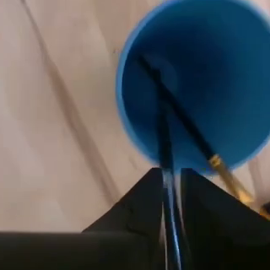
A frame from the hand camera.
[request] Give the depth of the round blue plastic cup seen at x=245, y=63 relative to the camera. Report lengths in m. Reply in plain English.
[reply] About 0.152 metres.
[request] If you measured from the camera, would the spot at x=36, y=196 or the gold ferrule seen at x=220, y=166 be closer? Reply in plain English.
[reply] Should be the gold ferrule seen at x=220, y=166.
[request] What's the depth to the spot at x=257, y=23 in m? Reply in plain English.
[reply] It's 0.124 metres away.
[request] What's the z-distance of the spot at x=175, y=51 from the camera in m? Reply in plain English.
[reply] The depth is 0.214 metres.
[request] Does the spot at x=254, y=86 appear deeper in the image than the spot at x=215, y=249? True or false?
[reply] true
